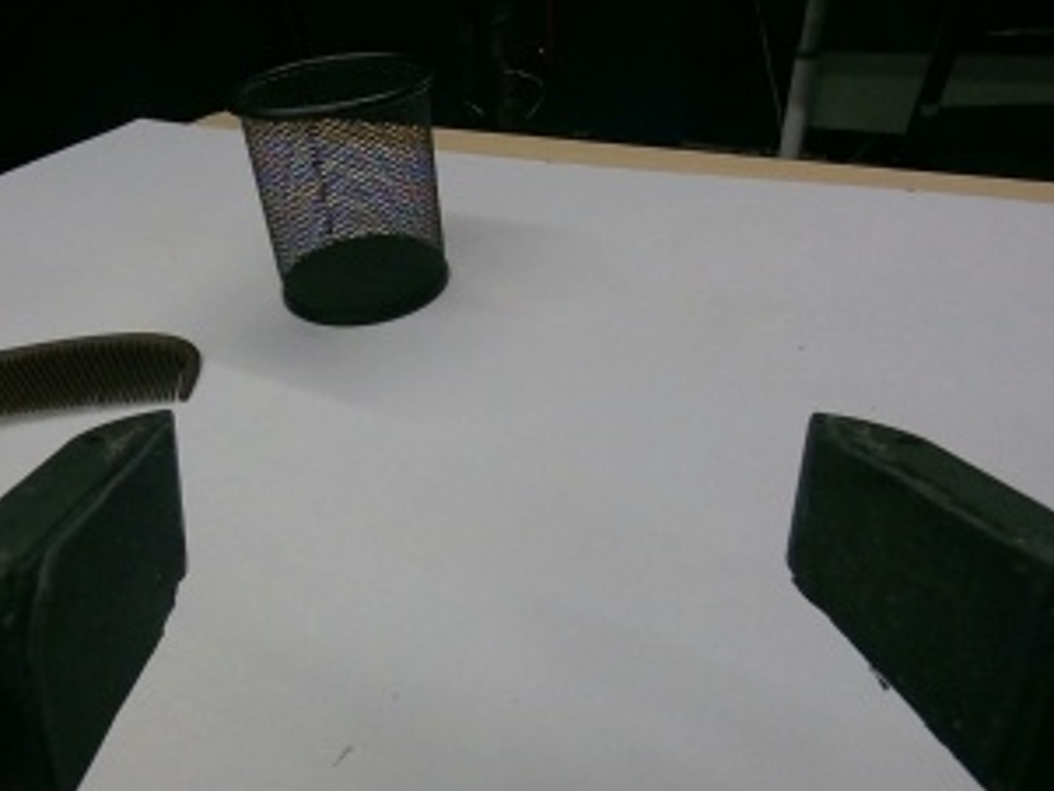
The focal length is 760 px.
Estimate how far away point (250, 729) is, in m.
0.20
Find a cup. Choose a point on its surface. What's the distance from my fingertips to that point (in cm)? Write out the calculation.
Where the fingertips would meet: pixel (478, 445), depth: about 11.2 cm
Cup: pixel (334, 113), depth: about 28.8 cm
Ahead = object depth - fingertip depth = 28.8 - 11.2 = 17.6 cm
Right of the fingertips: about -4.1 cm
Down from the fingertips: about -11.6 cm
Distance = sqrt(ahead^2 + right^2 + down^2) = sqrt(17.6^2 + (-4.1)^2 + (-11.6)^2) = 21.5 cm
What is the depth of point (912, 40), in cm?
142.0
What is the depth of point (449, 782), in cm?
17.8
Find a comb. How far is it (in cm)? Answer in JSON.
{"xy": [124, 369], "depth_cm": 33.4}
